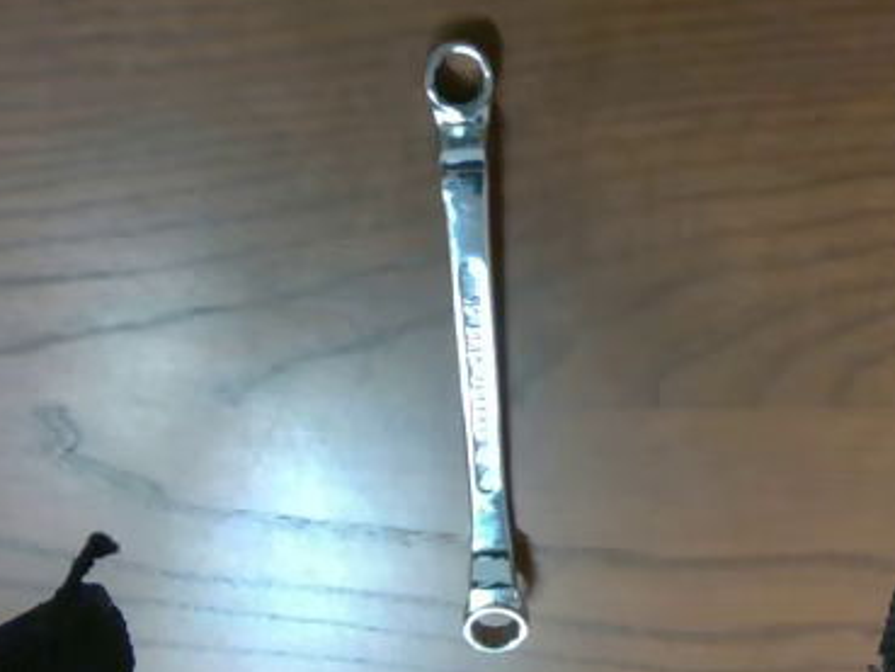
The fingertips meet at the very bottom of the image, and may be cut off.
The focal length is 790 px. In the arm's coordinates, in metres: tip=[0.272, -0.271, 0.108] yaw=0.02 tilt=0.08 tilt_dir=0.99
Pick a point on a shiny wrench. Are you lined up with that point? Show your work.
Shiny wrench: pixel (496, 605)
Where the gripper would land: (478, 348)
Offset right in the image ≈ 0.004 m
Offset up in the image ≈ -0.076 m
Image right, in the arm's axes = (cos(yaw), sin(yaw)) = (cos(0.02), sin(0.02)) = (1.000, 0.020)
Image up, in the arm's axes = (-sin(yaw), cos(yaw)) = (-0.020, 1.000)
Move = offset right × image right + offset up × image up = 0.004 × (1.000, 0.020) + (-0.076) × (-0.020, 1.000) = (0.006, -0.076) m
Goal = tip + move = (0.272, -0.271) + (0.006, -0.076) = (0.278, -0.347) m
Distance to move = √(0.006² + (-0.076)²) = 0.076 m
Lined up (within 0.02 m)? 0.076 ≥ 0.02, so no
